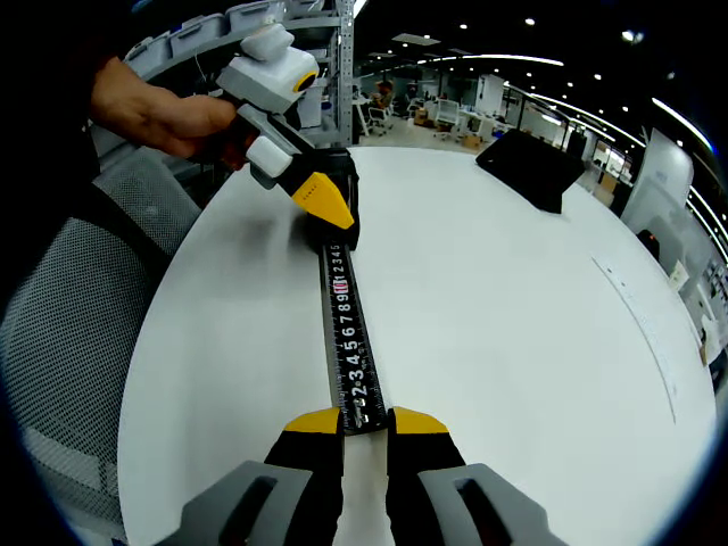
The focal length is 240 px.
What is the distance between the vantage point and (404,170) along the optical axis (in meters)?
0.386

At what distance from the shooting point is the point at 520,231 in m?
0.276

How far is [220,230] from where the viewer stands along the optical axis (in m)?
0.248

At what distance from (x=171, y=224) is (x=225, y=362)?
24.6 cm

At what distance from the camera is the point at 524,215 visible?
312 mm

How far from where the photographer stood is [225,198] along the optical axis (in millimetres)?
312

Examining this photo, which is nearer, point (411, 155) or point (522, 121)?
point (411, 155)

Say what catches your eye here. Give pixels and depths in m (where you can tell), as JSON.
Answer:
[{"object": "mesh chair", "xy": [81, 330]}, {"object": "blade", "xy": [345, 323], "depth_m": 0.146}]

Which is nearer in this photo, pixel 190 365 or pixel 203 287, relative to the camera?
pixel 190 365

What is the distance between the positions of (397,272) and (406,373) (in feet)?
0.300

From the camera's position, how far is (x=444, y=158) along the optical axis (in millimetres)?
464

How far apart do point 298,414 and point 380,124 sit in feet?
13.911

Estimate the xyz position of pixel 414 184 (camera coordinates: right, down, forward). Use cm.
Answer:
(7.2, -15.8, 34.0)

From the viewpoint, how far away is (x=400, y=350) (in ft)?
0.514

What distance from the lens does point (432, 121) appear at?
11.646 ft

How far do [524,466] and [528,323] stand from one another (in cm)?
12.0

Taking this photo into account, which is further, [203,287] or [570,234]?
[570,234]

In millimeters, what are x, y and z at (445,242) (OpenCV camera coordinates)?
(82, -48, 241)
